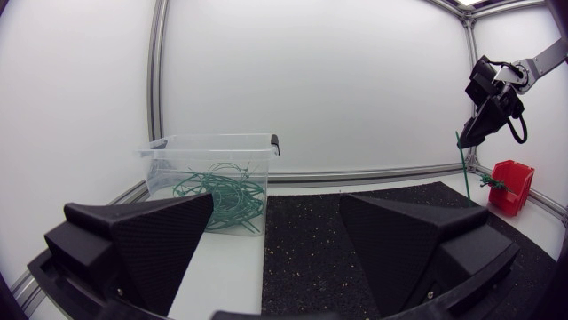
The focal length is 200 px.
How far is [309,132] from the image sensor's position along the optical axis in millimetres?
618

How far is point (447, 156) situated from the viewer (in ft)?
2.128

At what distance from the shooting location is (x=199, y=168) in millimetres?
319

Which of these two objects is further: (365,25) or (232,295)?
(365,25)

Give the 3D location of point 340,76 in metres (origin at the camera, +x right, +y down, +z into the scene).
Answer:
(0.202, -0.214, 0.584)

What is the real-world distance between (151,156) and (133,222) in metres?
0.331

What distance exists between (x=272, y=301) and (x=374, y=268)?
20.5 centimetres

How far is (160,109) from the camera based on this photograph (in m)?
0.571

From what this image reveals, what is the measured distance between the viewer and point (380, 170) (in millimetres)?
627

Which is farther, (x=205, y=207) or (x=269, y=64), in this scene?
(x=269, y=64)

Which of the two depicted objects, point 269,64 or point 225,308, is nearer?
point 225,308

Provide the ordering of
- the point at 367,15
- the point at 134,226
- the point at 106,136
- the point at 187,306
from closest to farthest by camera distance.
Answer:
the point at 134,226 < the point at 187,306 < the point at 106,136 < the point at 367,15

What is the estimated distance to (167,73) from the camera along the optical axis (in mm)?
568

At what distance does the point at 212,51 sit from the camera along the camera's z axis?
1.836ft

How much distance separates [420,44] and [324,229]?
2.450ft

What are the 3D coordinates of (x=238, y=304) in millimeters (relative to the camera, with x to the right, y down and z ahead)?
(-49, 207, 199)

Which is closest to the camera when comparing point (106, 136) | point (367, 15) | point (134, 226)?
point (134, 226)

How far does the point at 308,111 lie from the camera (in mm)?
605

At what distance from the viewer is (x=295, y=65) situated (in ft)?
1.886

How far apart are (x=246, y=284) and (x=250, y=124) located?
0.457m

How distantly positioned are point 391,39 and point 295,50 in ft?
1.184

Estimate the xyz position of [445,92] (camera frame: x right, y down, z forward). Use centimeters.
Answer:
(70.3, -22.0, 59.4)

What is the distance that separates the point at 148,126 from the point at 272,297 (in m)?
0.603
